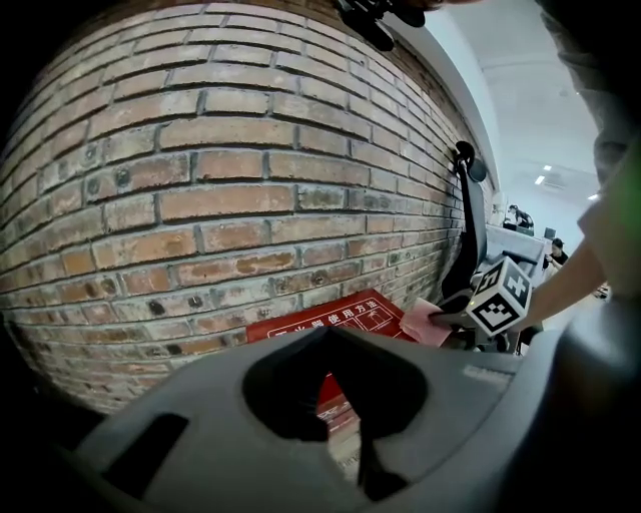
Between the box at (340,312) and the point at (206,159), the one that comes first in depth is the point at (206,159).
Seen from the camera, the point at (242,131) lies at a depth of 192 millimetres.
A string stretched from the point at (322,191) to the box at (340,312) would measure 270 millimetres.
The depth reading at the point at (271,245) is 280 millimetres.
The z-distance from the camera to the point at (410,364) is 53 millimetres.
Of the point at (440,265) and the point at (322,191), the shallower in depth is the point at (322,191).
